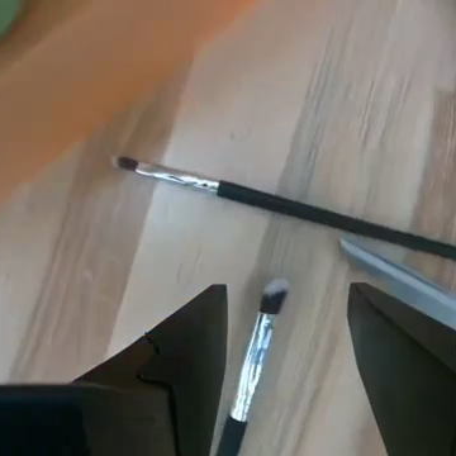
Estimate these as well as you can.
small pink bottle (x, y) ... Small pink bottle not found.
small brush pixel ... (253,361)
